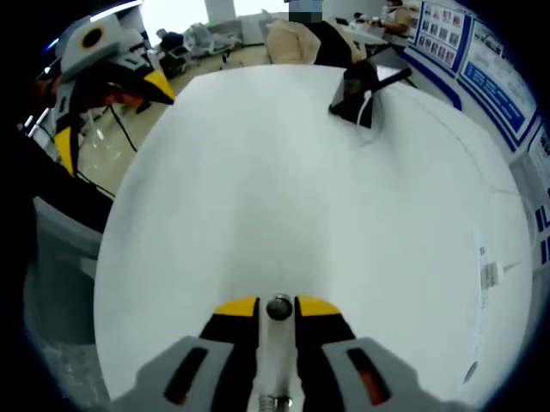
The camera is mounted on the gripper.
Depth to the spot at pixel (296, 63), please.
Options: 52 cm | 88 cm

52 cm

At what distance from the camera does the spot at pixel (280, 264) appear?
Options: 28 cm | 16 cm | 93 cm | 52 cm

16 cm

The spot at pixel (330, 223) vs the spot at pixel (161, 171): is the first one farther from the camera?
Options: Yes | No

No

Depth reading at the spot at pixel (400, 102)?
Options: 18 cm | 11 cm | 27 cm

27 cm

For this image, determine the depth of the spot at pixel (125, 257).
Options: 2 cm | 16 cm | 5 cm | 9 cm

16 cm

